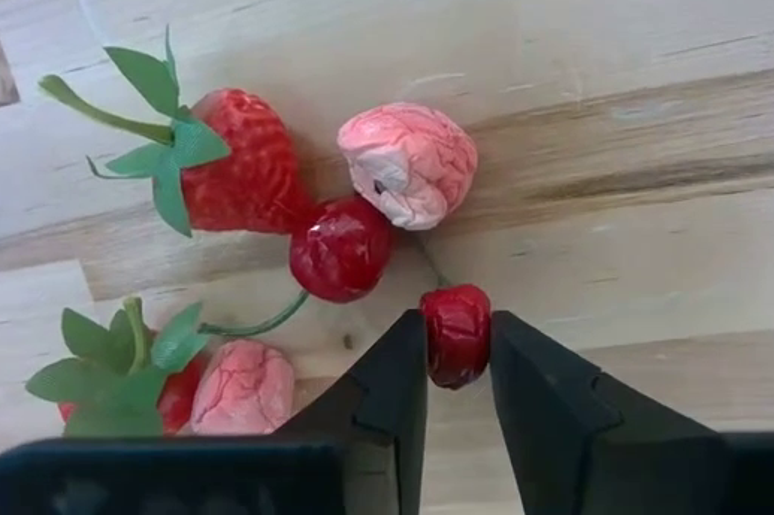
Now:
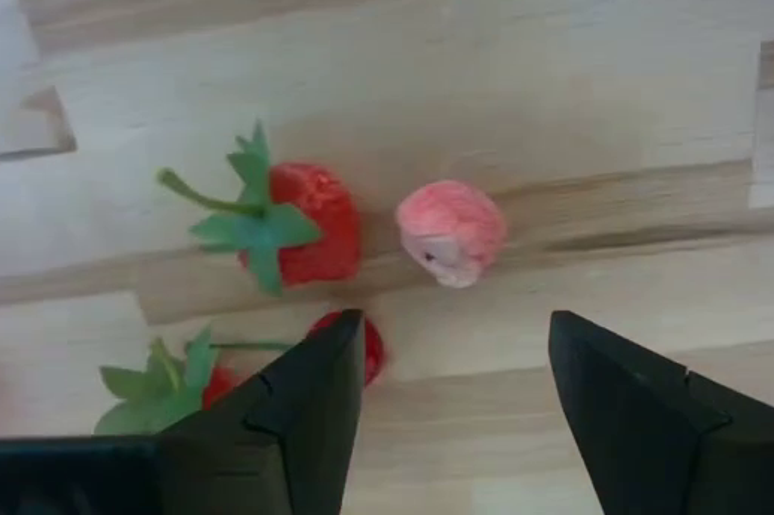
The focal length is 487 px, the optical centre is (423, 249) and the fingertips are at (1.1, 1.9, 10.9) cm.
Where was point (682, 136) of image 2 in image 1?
[700, 39]
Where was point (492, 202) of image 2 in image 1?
[459, 127]
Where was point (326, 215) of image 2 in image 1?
[247, 137]
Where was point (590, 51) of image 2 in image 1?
out of view
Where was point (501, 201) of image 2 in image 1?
[473, 134]
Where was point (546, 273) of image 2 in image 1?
[537, 229]
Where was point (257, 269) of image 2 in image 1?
[164, 202]
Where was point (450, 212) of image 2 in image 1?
[396, 123]
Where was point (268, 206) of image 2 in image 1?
[177, 126]
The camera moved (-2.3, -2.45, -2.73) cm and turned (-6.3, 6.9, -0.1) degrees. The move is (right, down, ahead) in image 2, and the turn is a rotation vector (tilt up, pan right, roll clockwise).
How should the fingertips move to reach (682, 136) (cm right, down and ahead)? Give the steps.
Match in image 1: (700, 39)
Lens distortion: small
Corrected for the turn = (700, 39) rotated by (6.3, -6.9, 0.1) degrees = (640, -12)
Shift in y = -12 - 136 = -148 px
Pixels from centre = -12 - 249 = -261 px
Depth = (focal length * move down - pixels from centre * move ahead) / shift = (487 * (-2.45) - (-261) * (-2.73)) / (-148) = (-1193.15 - 712.53) / (-148) = -1905.68 / (-148) = 12.9 cm
Right of the camera = (x - centre x) * depth / focal length = (682 - 423) * 12.9 / 487 = 6.9 cm
Down from the camera = (y - centre y) * depth / focal length = (136 - 249) * 12.9 / 487 = -3.0 cm
Offset = (right, down, depth) - fingertips = (6.9, -3.0, 12.9) - (1.1, 1.9, 10.9) = (5.8, -4.9, 2.0) cm
Between the fingers? no
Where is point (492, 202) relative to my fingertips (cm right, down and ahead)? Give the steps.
Match in image 1: (459, 127)
Lens distortion: small
Corrected for the turn = (459, 127) rotated by (6.3, -6.9, 0.1) degrees = (401, 68)
Shift in y = 68 - 202 = -134 px
Pixels from centre = 68 - 249 = -181 px
Depth = (focal length * move down - pixels from centre * move ahead) / shift = (487 * (-2.45) - (-181) * (-2.73)) / (-134) = (-1193.15 - 494.13) / (-134) = -1687.28 / (-134) = 12.6 cm
Right of the camera = (x - centre x) * depth / focal length = (492 - 423) * 12.6 / 487 = 1.8 cm
Down from the camera = (y - centre y) * depth / focal length = (202 - 249) * 12.6 / 487 = -1.2 cm
Offset = (right, down, depth) - fingertips = (1.8, -1.2, 12.6) - (1.1, 1.9, 10.9) = (0.7, -3.1, 1.7) cm
Between the fingers? no
